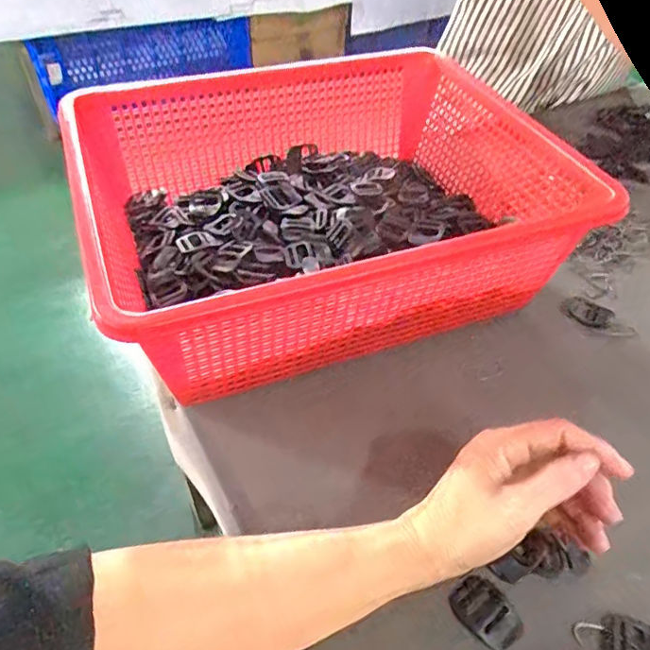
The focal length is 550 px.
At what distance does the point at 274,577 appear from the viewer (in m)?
0.281

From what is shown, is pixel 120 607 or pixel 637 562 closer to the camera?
pixel 120 607

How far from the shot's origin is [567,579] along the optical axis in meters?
0.335

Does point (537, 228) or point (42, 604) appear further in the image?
point (537, 228)

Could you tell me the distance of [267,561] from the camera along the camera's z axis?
286 mm

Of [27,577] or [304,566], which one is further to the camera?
[304,566]

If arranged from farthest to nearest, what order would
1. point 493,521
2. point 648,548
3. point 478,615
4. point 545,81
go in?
point 545,81 → point 648,548 → point 478,615 → point 493,521

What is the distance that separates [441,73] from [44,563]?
59.5 cm

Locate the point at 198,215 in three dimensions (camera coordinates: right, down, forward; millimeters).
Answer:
(-118, -102, 513)

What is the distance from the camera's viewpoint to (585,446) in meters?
0.307

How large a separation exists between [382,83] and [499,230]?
1.038 ft

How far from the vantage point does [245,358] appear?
385 mm

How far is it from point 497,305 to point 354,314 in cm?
15.3

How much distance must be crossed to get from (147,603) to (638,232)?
584mm

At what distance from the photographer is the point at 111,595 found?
0.860ft

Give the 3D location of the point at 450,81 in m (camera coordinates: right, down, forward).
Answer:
(0.141, -0.275, 0.620)

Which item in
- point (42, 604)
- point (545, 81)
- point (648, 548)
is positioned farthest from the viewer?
point (545, 81)

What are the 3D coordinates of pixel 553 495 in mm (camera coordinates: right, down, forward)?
(121, 90, 290)

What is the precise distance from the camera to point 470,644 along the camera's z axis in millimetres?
312

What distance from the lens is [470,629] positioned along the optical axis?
0.316 m

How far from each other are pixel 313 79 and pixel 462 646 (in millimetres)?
521

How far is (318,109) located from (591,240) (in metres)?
0.325

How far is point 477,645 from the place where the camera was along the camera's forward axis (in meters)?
0.311
